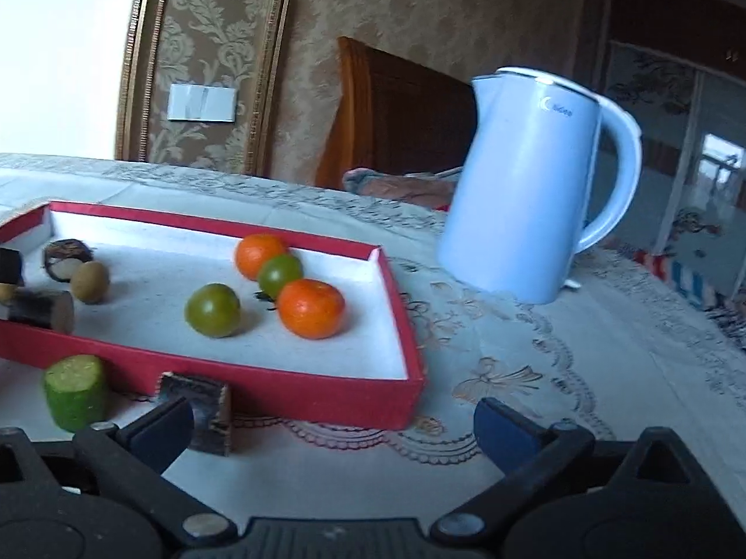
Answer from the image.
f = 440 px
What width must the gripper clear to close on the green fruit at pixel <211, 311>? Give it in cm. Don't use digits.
Three centimetres

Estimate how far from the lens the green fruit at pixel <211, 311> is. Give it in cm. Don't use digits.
Twenty-five centimetres

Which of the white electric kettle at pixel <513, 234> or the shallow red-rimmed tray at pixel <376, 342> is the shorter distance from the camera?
The shallow red-rimmed tray

